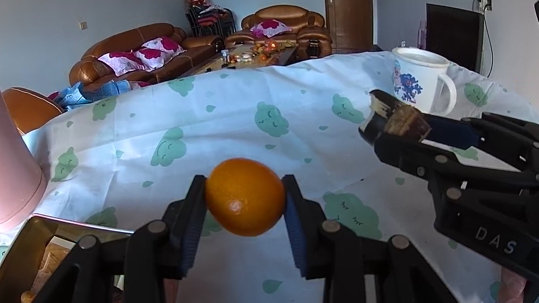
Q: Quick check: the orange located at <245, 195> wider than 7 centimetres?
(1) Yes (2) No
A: 2
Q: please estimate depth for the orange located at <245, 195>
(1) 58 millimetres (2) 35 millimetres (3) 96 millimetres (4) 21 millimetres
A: 3
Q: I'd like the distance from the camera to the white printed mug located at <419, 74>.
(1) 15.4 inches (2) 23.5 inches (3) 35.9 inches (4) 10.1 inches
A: 4
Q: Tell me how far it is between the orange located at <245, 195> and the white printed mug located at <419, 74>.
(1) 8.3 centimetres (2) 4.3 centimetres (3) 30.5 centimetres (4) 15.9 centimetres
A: 3
